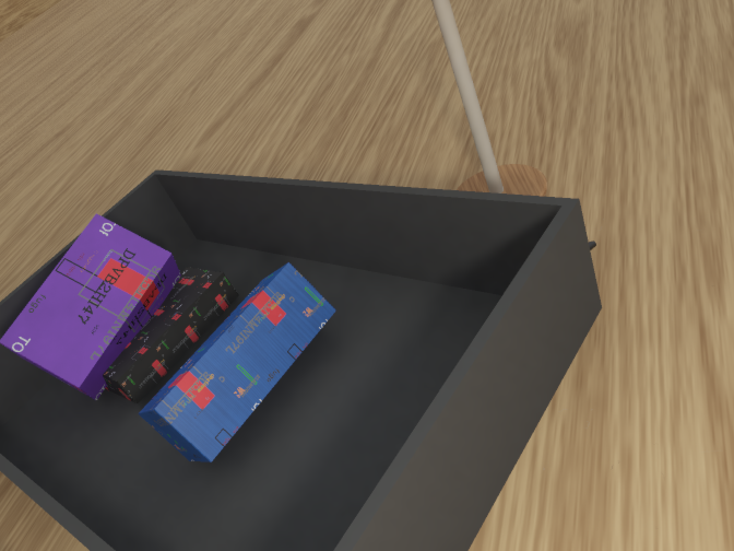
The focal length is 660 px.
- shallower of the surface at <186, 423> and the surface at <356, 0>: The surface at <186, 423>
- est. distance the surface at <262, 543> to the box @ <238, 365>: 15.4 centimeters
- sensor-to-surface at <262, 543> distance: 52.8 centimeters
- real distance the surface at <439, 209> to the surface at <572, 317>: 15.1 centimeters
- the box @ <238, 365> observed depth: 59.8 centimeters
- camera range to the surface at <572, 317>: 54.9 centimeters
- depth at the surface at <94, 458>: 67.7 centimeters
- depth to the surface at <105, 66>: 209.1 centimeters
